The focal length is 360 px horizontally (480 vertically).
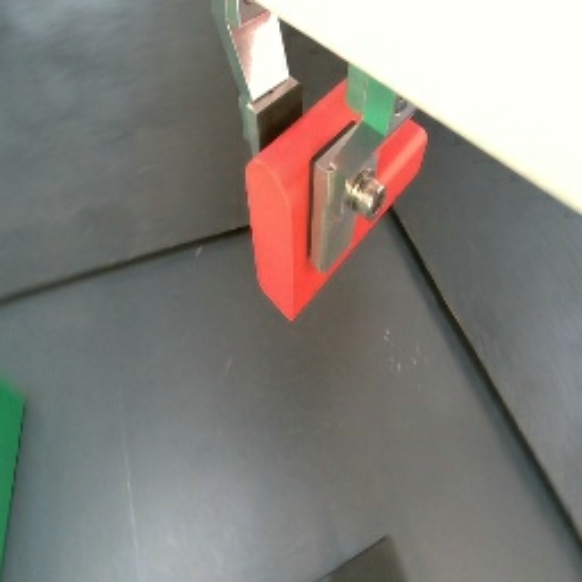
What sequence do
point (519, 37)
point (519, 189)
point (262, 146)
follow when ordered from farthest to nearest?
1. point (519, 189)
2. point (262, 146)
3. point (519, 37)

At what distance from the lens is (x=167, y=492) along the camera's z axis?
0.715ft

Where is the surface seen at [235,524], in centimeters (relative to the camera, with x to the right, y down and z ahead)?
(-2.9, 10.5, 21.3)

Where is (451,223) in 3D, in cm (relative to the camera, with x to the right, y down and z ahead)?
(13.7, -4.1, 29.0)

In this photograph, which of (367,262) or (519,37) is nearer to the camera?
(519,37)

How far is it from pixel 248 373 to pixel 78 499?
11.9cm

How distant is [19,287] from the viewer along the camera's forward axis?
0.870 feet

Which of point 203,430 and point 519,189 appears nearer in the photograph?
point 203,430

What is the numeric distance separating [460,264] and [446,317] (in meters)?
0.03

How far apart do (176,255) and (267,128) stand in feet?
0.62

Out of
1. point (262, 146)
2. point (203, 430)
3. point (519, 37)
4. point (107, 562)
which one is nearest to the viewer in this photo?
point (519, 37)

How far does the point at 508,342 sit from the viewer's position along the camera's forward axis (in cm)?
25.0

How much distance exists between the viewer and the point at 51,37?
0.25 metres

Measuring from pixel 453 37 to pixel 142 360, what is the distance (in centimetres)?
24.6

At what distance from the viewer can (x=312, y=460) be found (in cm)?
23.2

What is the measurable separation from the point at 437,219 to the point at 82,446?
295mm

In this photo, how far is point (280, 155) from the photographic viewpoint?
0.396 ft

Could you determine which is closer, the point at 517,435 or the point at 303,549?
the point at 303,549

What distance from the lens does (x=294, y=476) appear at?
22.7 centimetres

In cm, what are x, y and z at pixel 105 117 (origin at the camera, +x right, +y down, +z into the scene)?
(-13.4, -9.8, 26.4)

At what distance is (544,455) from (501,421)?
2.9 cm

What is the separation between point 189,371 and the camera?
0.834ft

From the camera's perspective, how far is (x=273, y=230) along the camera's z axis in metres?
0.13
